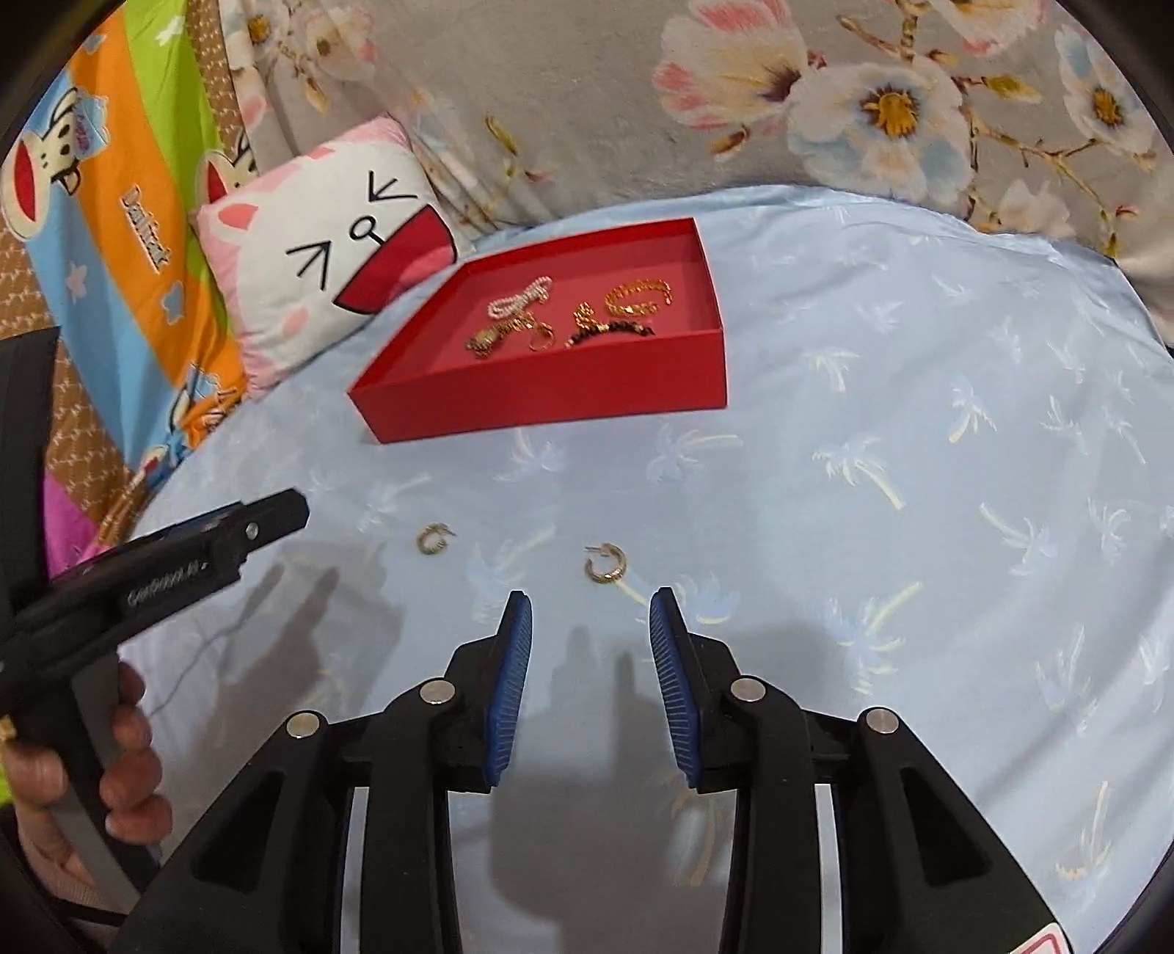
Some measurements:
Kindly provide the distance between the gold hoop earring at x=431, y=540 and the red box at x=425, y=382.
roughly 97 millimeters
